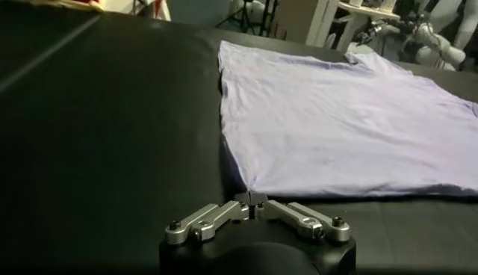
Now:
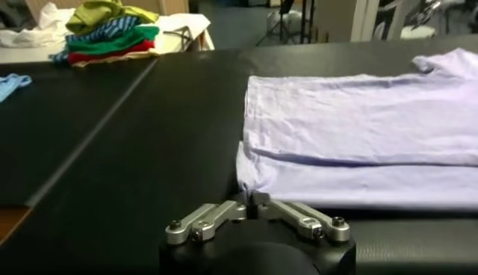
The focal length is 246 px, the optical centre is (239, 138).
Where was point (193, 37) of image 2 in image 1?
[148, 2]
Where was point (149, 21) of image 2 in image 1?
out of view
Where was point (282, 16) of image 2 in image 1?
[246, 3]
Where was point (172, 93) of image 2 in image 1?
[114, 58]
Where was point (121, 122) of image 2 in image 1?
[42, 80]
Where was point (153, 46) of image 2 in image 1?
[97, 1]
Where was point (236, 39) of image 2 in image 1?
[195, 15]
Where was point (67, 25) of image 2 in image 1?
out of view
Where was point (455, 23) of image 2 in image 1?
[389, 49]
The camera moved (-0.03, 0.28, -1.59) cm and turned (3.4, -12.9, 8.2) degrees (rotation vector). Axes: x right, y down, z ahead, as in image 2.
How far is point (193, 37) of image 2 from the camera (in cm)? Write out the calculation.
In image 1: (148, 2)
Lens distortion: small
With the camera's turn undone = (148, 2) rotated by (-3.4, 12.9, -8.2) degrees = (193, 37)
Disparity in x = 193 − 193 = 0 px, too small to triangulate
Depth ≈ 92.0 cm
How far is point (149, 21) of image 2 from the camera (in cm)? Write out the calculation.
In image 1: out of view, so can't triangulate
Depth ≈ 74.5 cm
